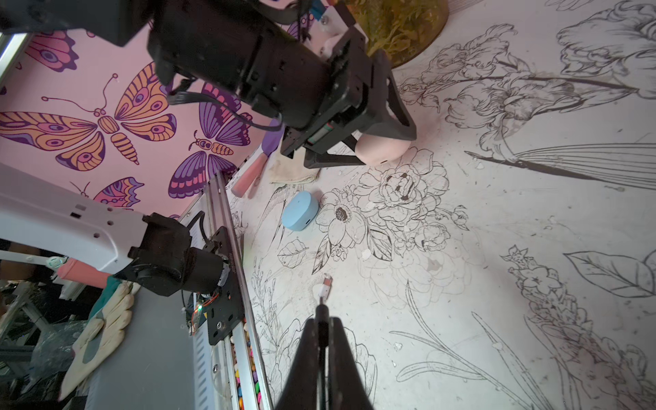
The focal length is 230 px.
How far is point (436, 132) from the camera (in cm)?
27.6
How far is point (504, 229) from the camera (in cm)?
19.7
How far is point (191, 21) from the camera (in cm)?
12.8
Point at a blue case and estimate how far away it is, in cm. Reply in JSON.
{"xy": [299, 212], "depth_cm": 32.7}
